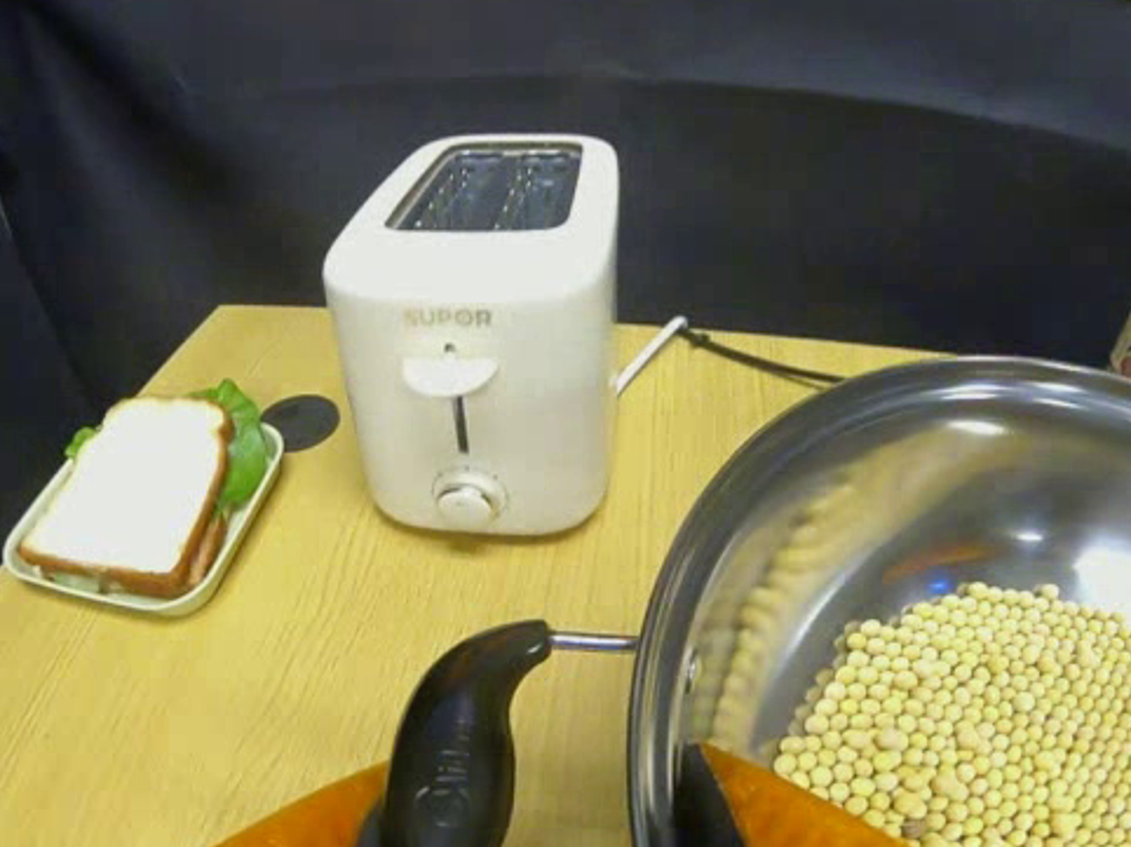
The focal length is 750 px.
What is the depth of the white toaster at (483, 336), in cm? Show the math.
Physical size ≈ 11.1 cm
Edge pixels: (336, 336), (613, 336)
Size in the image = 613 - 336 = 277 px
Distance = focal length × physical size / size in the image = 750 × 11.1 / 277 = 30.1 cm
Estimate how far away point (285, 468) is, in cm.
39.5
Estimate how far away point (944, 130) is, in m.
0.515
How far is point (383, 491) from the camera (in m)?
0.350
